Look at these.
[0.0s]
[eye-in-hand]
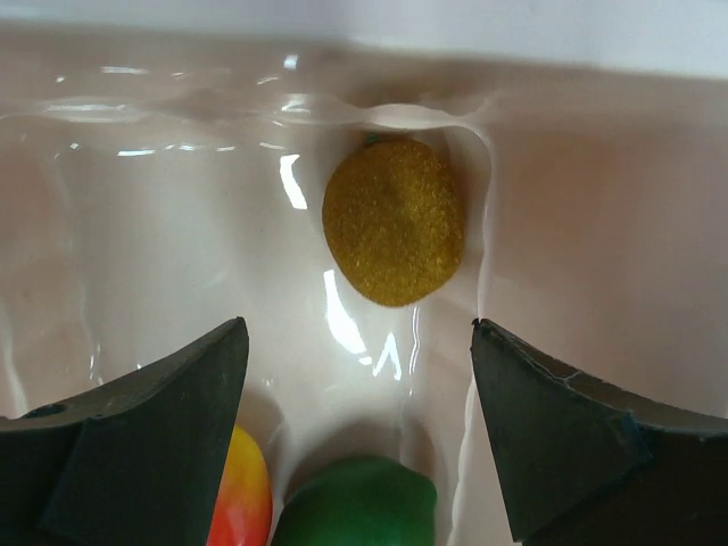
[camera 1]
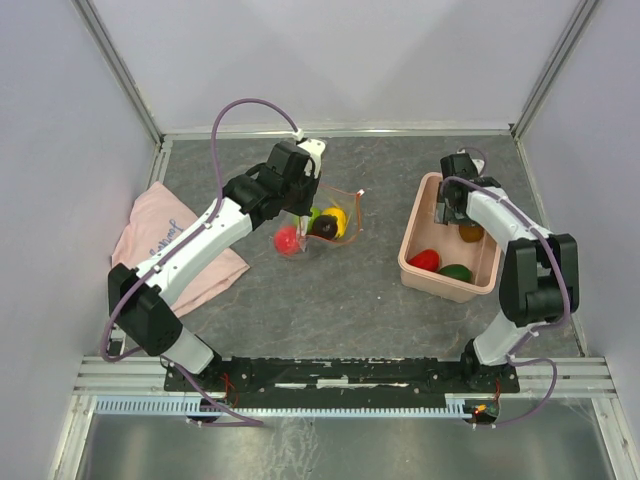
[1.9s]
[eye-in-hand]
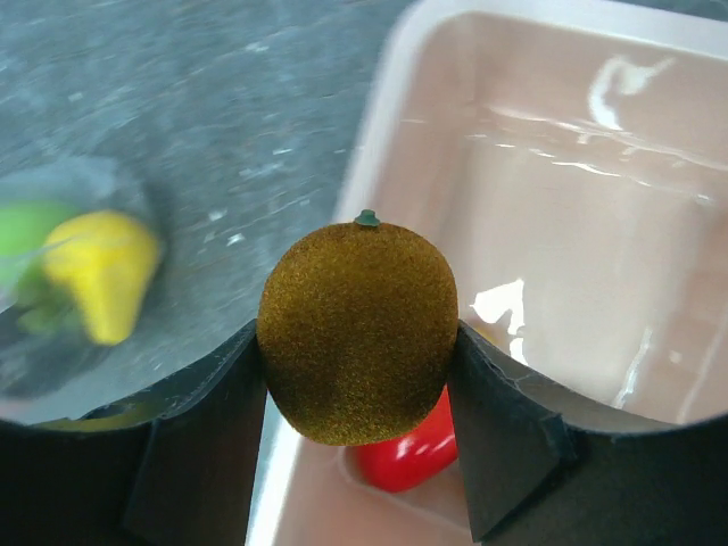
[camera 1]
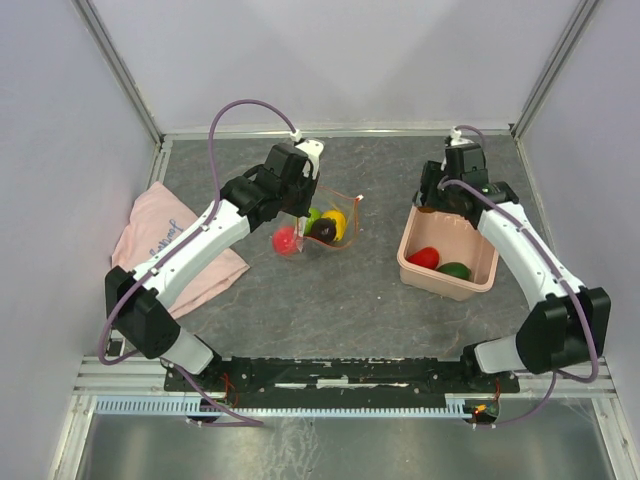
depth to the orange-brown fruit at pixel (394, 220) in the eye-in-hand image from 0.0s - 6.7 in
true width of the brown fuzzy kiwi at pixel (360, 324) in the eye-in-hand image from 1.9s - 2.2 in
